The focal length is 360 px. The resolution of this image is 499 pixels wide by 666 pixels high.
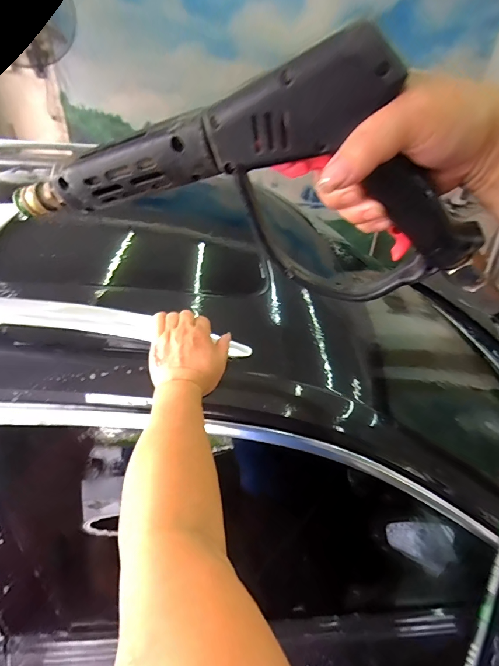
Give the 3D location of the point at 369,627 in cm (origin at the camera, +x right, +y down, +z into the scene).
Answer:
(22.5, 55.3, 67.1)

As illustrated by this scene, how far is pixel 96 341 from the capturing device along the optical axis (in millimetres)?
512

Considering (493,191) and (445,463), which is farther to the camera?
(445,463)

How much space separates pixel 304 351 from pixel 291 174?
738 mm

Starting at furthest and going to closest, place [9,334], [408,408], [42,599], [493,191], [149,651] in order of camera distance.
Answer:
[408,408] > [42,599] > [9,334] > [493,191] > [149,651]

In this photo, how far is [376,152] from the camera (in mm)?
201

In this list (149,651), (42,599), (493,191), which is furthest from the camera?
(42,599)

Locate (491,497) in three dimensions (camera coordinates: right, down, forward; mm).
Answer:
(439, 299, 653)

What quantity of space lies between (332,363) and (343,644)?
56.4cm

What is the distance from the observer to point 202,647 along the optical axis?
6.58 inches

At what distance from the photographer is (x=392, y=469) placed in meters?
0.576

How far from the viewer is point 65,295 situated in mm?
719

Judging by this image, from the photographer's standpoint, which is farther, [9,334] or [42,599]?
[42,599]

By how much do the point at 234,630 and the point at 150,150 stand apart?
283 mm

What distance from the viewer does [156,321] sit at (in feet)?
1.696

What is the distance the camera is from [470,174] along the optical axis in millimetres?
238

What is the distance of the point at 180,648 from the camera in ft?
0.550

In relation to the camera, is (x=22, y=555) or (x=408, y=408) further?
(x=408, y=408)

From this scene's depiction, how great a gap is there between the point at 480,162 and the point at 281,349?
2.489ft

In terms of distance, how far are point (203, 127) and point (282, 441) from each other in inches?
17.09

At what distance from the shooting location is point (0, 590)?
1.788 feet

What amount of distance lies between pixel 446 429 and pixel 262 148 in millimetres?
1698

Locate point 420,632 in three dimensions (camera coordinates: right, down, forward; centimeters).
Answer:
(34.1, 59.8, 71.4)
